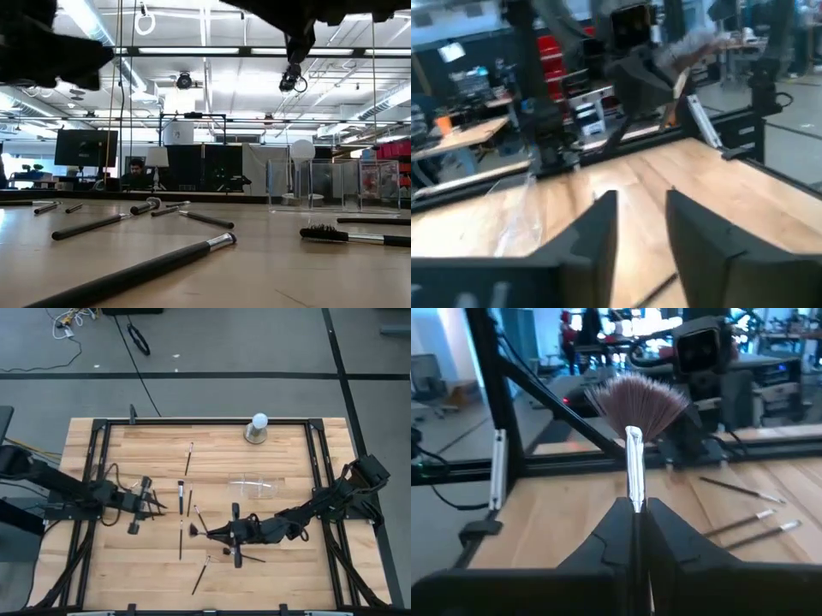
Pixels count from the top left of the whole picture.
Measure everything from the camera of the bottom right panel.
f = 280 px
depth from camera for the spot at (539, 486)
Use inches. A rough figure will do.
21 in
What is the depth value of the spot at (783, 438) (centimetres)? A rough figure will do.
62 cm
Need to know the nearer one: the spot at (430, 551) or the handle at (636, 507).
The handle at (636, 507)
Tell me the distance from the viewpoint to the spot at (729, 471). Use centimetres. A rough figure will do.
53 cm
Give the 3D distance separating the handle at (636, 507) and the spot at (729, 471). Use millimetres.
479 mm
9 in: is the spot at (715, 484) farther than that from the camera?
Yep
